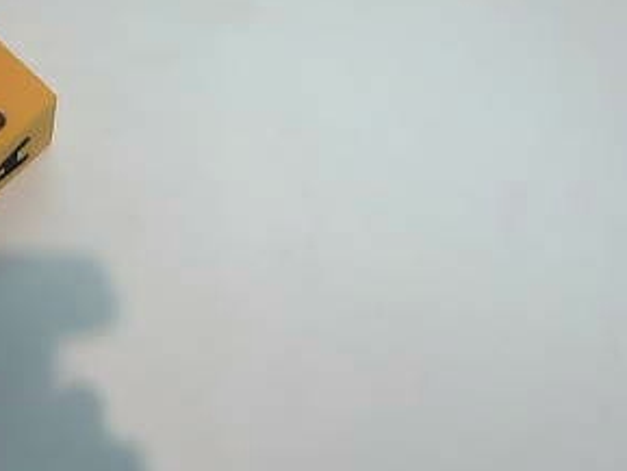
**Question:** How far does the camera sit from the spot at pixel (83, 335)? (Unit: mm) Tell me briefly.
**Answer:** Estimated at 348 millimeters.

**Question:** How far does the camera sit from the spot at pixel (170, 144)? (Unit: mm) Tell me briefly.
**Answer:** Estimated at 371 millimeters.

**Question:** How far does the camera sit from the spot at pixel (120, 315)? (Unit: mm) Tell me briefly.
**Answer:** Estimated at 353 millimeters.

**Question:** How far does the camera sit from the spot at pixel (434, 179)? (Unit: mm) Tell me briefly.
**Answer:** Estimated at 401 millimeters.

